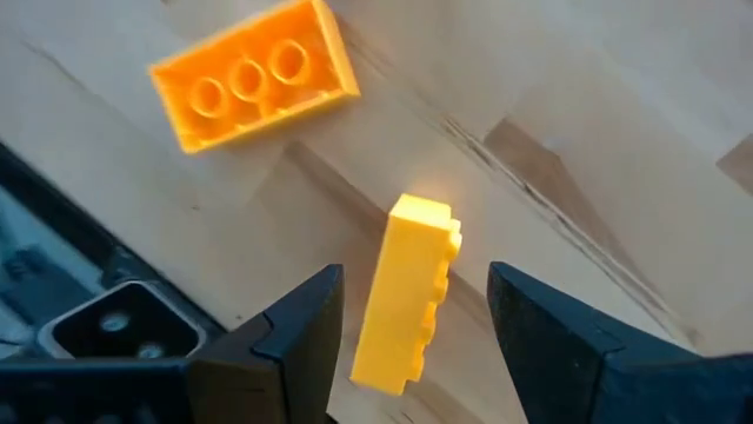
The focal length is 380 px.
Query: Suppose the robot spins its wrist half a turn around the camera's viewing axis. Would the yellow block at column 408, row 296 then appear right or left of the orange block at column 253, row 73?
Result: Left.
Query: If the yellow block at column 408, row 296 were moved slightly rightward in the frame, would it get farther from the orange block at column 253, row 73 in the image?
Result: Yes.
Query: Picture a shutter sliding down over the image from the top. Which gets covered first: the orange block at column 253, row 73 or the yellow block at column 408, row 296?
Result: The orange block.
